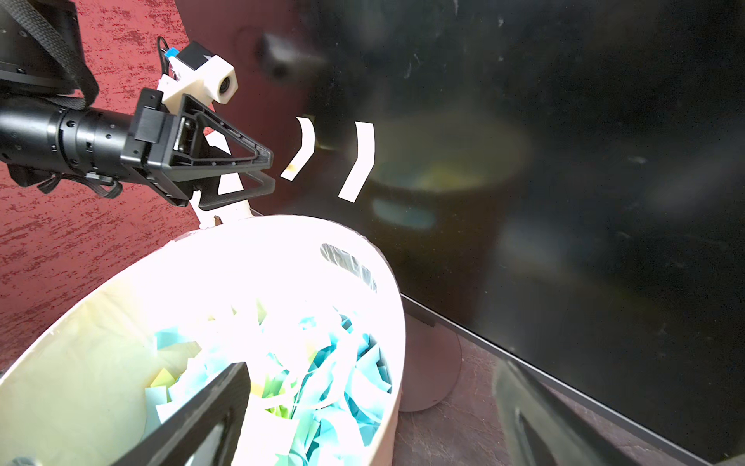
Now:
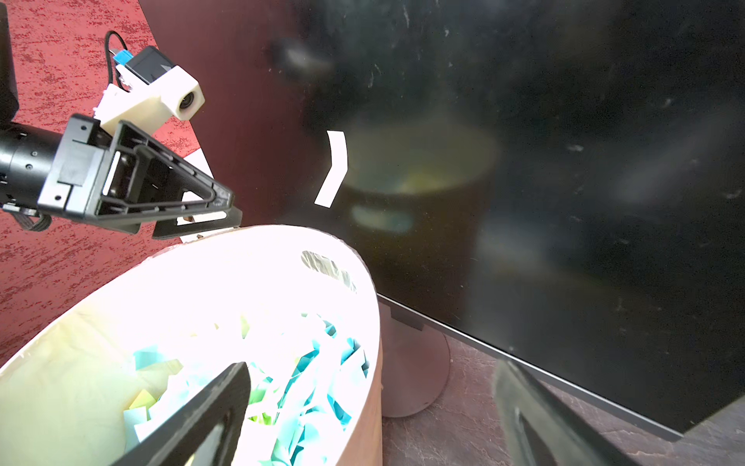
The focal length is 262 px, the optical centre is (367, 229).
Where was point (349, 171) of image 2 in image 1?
[375, 164]
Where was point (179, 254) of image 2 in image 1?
[201, 238]
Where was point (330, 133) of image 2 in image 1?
[358, 124]
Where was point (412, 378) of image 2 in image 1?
[422, 374]
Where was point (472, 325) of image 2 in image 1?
[492, 331]
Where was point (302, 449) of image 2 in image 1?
[318, 445]
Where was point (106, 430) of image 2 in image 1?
[129, 406]
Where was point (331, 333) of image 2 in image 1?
[346, 327]
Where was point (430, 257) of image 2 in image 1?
[454, 259]
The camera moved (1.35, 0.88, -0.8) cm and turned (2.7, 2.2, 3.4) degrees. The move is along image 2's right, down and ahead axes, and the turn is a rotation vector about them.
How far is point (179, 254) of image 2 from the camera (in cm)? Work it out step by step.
Match in image 1: (201, 238)
Lens distortion: small
Corrected for the turn = (201, 238) rotated by (-2.7, -2.2, -3.4) degrees = (187, 261)
Shift in x = 187 - 179 = 8 px, too small to triangulate
Depth by eye ≈ 27.7 cm
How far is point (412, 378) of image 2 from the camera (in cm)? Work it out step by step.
Match in image 1: (422, 374)
Lens distortion: small, but non-square pixels can throw off triangulation
Depth by eye ≈ 43.2 cm
